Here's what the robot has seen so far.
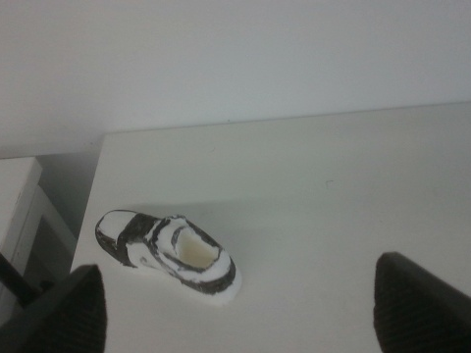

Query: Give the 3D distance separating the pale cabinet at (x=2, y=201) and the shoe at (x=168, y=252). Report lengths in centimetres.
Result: 29.0 cm
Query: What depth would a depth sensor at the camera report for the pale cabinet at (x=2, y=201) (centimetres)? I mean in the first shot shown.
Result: 55.8 cm
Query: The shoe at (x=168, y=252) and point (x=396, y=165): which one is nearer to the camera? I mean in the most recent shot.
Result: The shoe at (x=168, y=252)
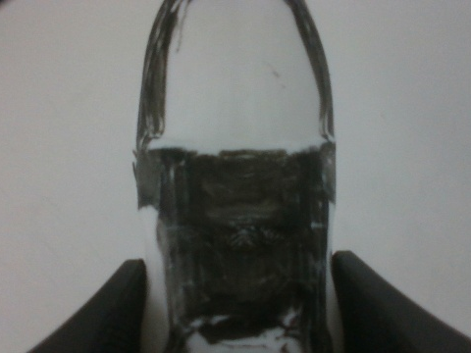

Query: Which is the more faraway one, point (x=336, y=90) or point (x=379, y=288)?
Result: Point (x=336, y=90)
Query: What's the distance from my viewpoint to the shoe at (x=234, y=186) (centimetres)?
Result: 8.8 cm
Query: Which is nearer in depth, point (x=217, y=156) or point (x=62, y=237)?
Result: Point (x=217, y=156)
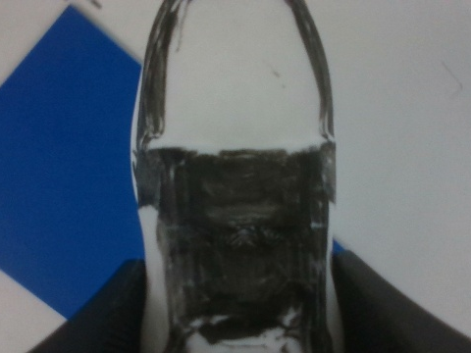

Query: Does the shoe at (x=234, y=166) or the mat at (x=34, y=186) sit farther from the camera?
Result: The mat
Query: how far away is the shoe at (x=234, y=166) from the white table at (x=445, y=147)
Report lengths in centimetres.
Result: 13.4 cm
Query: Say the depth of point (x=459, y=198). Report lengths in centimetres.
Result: 19.3 cm
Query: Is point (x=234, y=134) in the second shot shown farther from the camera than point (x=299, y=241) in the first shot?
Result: No
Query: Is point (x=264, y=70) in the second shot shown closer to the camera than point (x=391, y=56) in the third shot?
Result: Yes
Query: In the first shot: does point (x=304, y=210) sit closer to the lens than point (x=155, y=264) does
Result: No
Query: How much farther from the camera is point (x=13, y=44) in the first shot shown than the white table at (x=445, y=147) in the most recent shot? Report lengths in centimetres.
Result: 33.6 cm
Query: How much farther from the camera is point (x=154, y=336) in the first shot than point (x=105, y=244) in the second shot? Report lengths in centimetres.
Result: 14.3 cm
